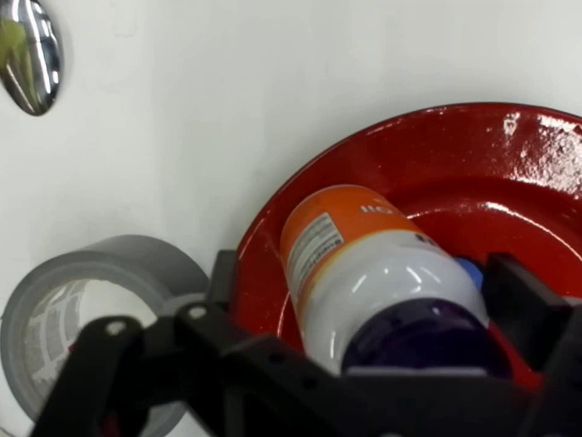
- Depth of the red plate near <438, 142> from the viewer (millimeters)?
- 217 mm.
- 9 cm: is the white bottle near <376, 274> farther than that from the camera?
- yes
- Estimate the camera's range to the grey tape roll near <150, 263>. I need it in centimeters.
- That's 23.1 cm.
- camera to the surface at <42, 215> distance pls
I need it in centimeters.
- It's 26.7 cm away.
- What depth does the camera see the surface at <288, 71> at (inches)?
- The surface at <288, 71> sits about 9.5 in away.
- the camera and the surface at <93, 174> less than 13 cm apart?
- no
